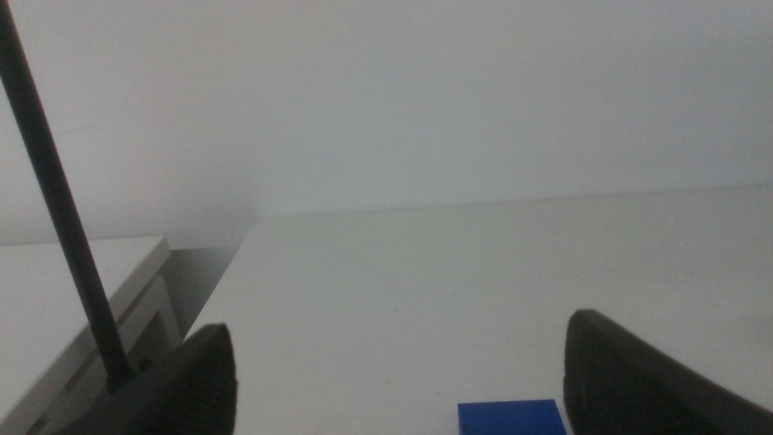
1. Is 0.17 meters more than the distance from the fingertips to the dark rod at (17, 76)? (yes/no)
No
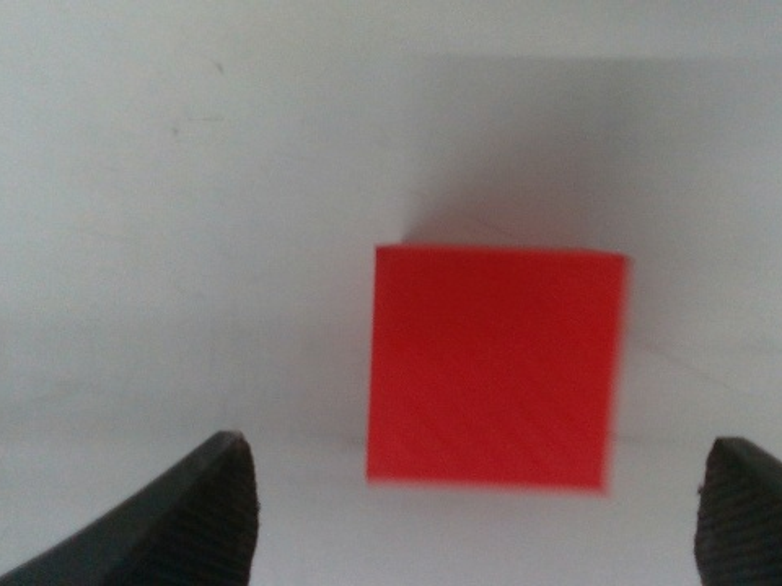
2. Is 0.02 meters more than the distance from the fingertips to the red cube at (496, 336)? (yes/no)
No
